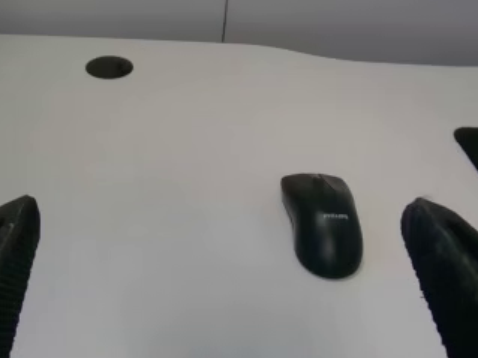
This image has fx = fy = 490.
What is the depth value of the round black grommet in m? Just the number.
0.603
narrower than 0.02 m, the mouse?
No.
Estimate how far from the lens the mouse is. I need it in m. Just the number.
0.385
